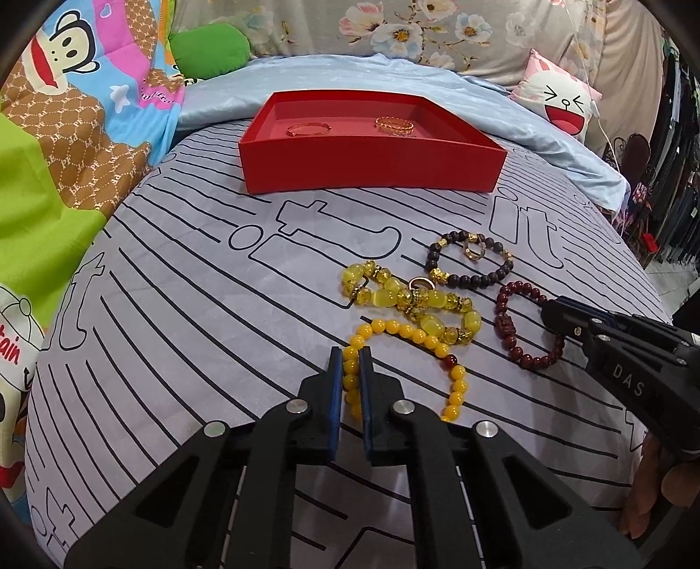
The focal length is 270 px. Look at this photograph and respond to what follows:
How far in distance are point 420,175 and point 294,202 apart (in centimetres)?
11.2

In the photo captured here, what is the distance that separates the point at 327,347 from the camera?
0.133 meters

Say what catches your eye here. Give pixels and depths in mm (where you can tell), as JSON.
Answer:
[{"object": "tray", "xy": [372, 166], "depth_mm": 207}, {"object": "yellow bracelet", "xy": [455, 385]}]

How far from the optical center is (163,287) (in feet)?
0.479

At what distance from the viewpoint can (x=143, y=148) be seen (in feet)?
0.846

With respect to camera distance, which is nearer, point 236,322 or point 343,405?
point 343,405

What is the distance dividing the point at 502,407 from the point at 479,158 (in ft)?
0.671

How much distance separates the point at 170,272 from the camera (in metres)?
0.155

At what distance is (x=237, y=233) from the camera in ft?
0.593

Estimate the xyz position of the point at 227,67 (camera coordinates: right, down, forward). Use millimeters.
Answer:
(-434, -767, 644)

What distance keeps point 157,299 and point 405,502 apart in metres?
0.177

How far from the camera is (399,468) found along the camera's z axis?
0.096 meters

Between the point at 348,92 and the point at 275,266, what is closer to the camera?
the point at 275,266

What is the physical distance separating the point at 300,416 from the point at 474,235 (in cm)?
17.8

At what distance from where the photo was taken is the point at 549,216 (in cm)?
23.3

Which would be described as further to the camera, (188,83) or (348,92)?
(188,83)

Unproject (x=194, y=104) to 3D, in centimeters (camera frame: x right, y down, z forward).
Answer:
(-27.9, -32.3, 34.2)

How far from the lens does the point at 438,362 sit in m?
0.130
